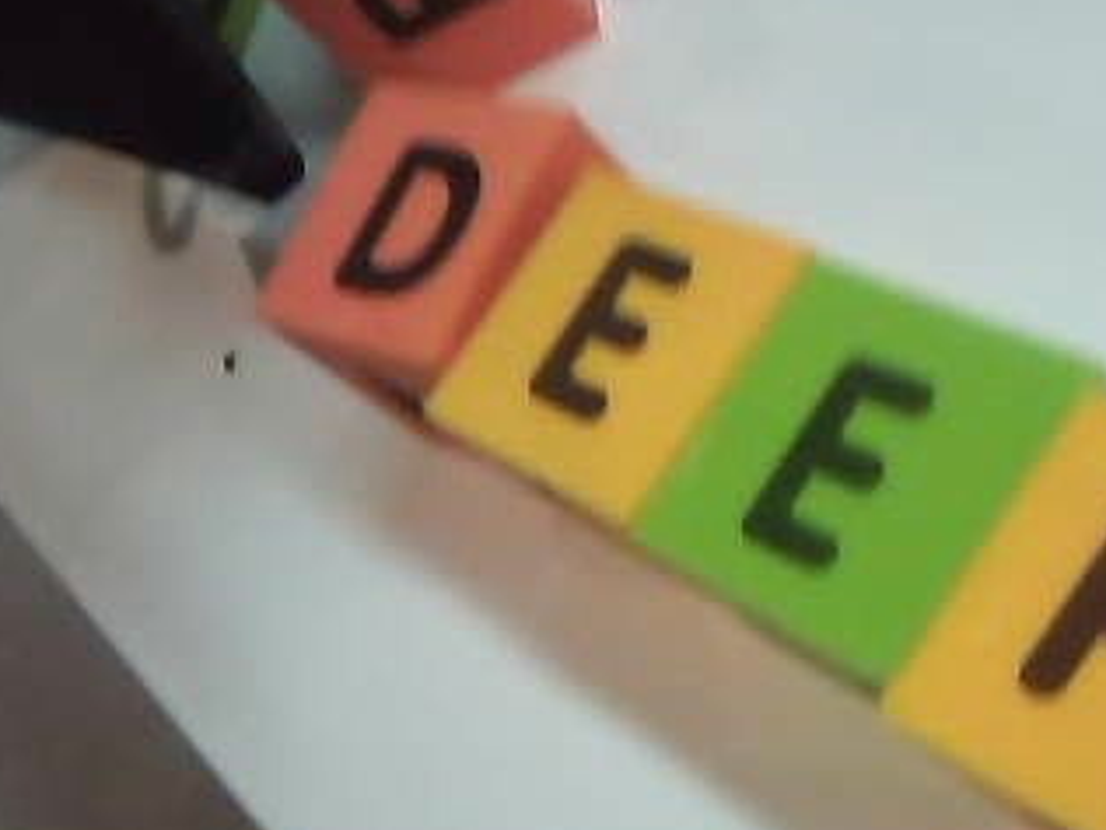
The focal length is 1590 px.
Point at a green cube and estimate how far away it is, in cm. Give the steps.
Position in the image: (855, 464)
Endpoints: (753, 616), (960, 313)
Apparent size = √((960 - 753)² + (616 - 313)²) = 367 px
Physical size ≈ 5.0 cm
Distance from the camera = focal length · physical size / apparent size = 1590 · 5.0 / 367 = 21.7 cm
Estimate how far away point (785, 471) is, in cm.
21.8
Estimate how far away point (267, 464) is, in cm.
34.5
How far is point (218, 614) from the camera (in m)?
0.33
